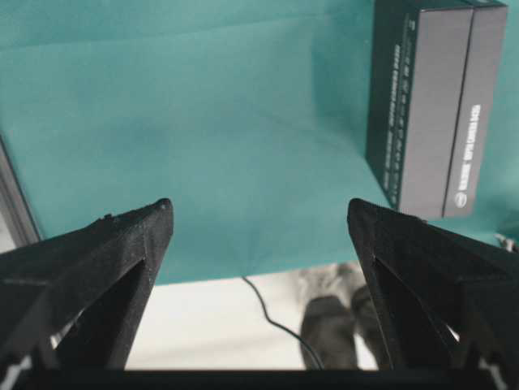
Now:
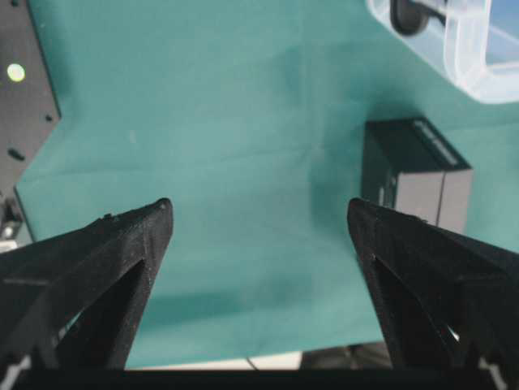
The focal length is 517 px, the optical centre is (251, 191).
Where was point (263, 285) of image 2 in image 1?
[261, 191]
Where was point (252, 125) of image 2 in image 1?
out of view
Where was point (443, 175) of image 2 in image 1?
[473, 13]
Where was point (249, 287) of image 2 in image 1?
[245, 193]
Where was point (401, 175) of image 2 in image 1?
[422, 12]
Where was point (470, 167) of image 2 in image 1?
[504, 5]
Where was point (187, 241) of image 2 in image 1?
[173, 135]
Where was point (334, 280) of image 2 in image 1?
[342, 185]
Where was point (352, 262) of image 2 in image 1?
[362, 163]
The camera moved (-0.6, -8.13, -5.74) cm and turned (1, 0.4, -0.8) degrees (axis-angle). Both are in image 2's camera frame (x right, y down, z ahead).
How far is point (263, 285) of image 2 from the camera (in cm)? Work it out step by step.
In image 1: (261, 191)
Lens distortion: small
With the camera's turn undone = (261, 191) rotated by (-1, -0.4, 0.8) degrees = (257, 200)
Parallax in y = 200 − 285 = -85 px
Pixels from centre = 200 − 191 = 9 px
Depth = (focal length × move down − pixels from centre × move ahead) / parallax = (517 × (-8.13) − 9 × (-5.74)) / (-85) = (-4203.21 − (-51.66)) / (-85) = -4151.55 / (-85) = 48.8 cm
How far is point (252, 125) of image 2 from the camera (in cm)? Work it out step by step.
In image 1: out of view, so can't triangulate
Depth by eye ≈ 40.3 cm
